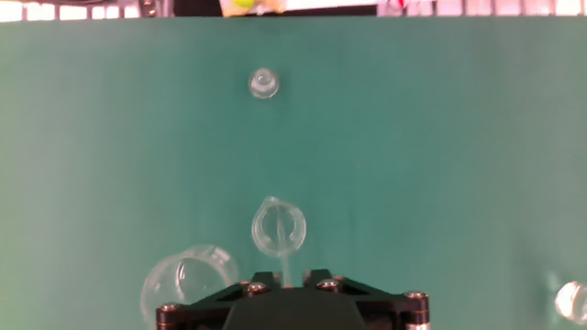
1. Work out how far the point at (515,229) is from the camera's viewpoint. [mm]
525 mm
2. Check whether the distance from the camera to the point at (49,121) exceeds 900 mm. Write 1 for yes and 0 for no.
0
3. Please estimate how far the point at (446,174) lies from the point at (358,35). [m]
0.209 m
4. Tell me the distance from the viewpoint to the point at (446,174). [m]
0.525 m
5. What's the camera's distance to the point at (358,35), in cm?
52.8 cm
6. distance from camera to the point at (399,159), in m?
0.523 m
